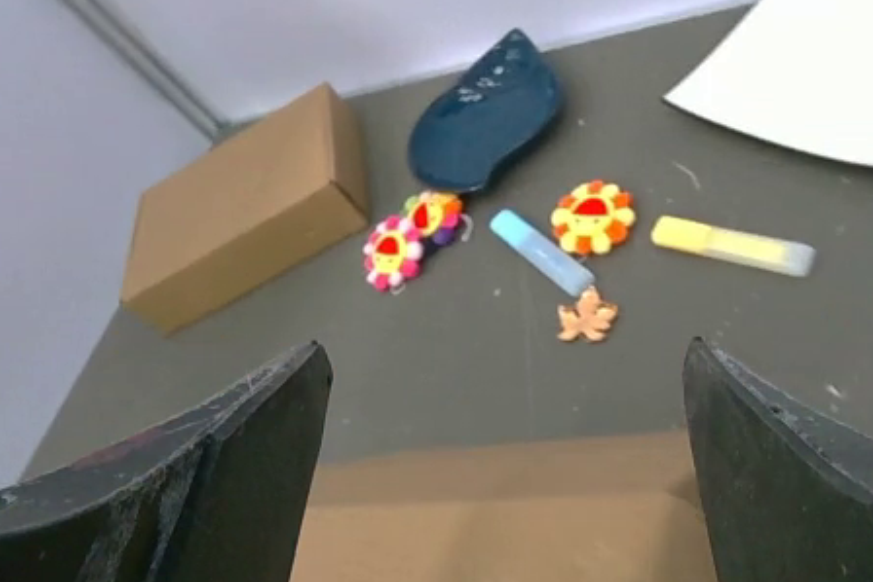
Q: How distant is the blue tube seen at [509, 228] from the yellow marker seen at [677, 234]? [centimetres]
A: 14.7 cm
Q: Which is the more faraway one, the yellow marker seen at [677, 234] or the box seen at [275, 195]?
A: The box is deeper.
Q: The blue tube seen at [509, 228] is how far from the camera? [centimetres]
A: 63.7 cm, roughly.
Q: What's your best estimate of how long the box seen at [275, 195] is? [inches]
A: I'd put the box seen at [275, 195] at 10.8 in.
